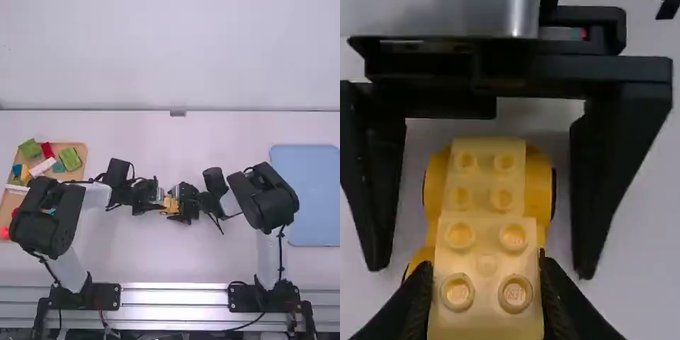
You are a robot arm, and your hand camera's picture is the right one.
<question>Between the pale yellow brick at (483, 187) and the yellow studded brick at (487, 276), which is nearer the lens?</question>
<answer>The yellow studded brick</answer>
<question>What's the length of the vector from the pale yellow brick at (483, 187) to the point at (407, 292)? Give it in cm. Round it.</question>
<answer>5 centimeters</answer>
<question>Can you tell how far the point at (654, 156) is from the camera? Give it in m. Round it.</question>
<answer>0.17 meters</answer>
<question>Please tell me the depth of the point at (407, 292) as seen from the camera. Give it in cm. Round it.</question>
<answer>7 centimeters</answer>
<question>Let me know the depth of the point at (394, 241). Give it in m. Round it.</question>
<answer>0.15 meters</answer>
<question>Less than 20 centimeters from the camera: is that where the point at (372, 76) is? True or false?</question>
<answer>True</answer>
